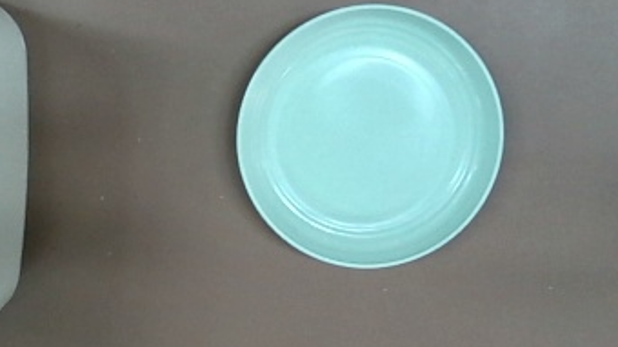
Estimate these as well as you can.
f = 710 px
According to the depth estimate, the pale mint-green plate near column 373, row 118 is 53.7 cm from the camera.
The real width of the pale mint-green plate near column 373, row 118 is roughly 19.9 cm.
